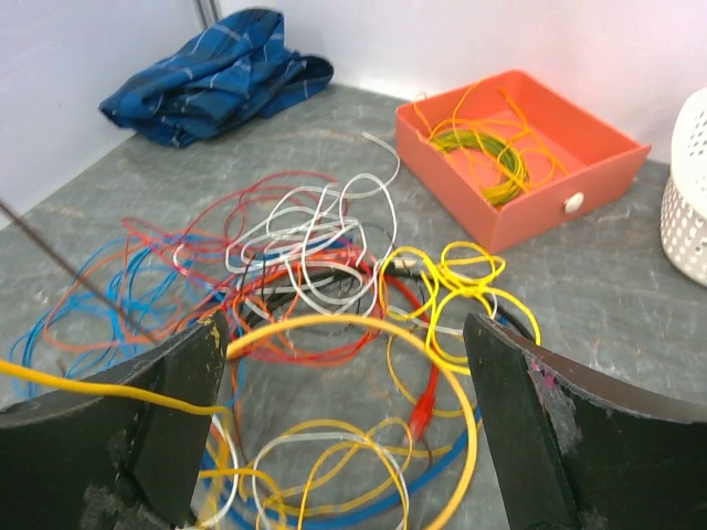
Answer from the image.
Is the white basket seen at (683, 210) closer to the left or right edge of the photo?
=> Right.
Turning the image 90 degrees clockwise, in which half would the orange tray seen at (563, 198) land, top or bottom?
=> Bottom.
